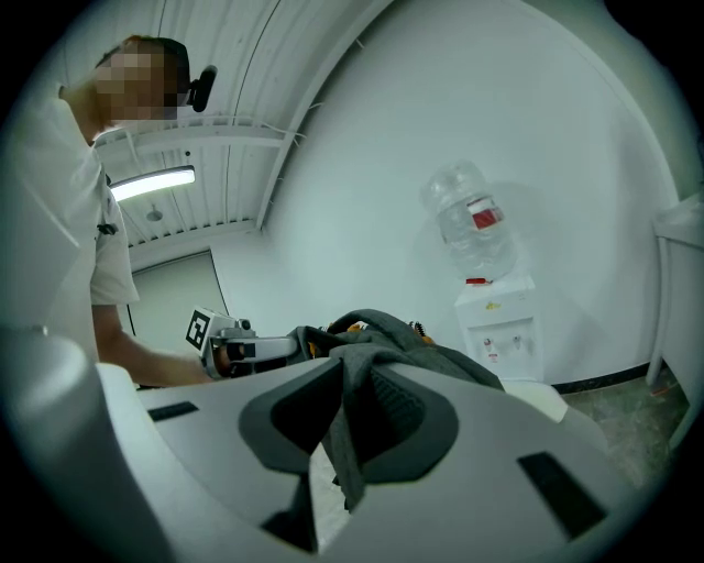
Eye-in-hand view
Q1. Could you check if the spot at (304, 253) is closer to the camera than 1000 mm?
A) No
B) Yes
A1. A)

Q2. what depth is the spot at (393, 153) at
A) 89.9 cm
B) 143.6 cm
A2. A)

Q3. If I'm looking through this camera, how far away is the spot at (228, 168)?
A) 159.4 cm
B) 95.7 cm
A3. A)

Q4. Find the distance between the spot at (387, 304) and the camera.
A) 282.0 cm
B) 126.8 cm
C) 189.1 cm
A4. B)

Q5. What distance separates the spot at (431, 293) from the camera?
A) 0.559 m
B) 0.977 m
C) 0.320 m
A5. B)

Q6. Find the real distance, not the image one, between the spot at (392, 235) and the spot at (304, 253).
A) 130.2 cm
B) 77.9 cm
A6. A)

